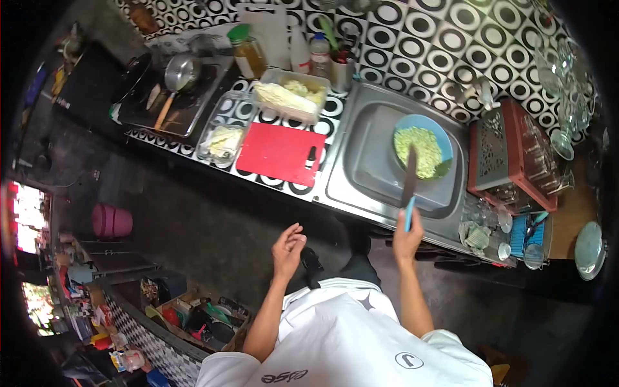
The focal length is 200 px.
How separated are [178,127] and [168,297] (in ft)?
4.12

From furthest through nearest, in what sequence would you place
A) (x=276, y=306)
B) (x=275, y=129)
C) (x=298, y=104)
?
1. (x=275, y=129)
2. (x=298, y=104)
3. (x=276, y=306)

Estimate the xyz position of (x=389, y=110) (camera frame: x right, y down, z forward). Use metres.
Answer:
(0.273, -0.289, 0.604)

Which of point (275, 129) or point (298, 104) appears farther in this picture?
point (275, 129)

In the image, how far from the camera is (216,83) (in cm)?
59.5

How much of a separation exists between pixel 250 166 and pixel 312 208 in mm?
674

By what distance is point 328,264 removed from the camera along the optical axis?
1.38 m

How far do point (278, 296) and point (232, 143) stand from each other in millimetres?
499

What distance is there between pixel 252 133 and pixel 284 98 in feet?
0.61

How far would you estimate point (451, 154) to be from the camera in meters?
0.49

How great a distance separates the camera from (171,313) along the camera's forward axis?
87.8 cm

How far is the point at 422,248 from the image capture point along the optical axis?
727 millimetres

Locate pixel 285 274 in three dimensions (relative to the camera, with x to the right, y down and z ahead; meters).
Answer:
(-0.058, 0.184, 0.428)

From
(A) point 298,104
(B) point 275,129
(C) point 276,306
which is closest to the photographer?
(C) point 276,306

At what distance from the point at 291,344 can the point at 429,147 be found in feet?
2.10

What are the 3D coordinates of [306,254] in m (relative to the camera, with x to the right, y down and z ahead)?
(-0.030, 0.413, 1.336)

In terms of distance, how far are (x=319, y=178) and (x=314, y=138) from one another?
138mm

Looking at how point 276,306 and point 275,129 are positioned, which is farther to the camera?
point 275,129

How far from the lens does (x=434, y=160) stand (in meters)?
0.53

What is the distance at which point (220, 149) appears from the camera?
0.65 meters

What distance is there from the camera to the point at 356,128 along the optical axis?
67.6 centimetres

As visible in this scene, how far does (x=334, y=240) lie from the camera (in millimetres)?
1328
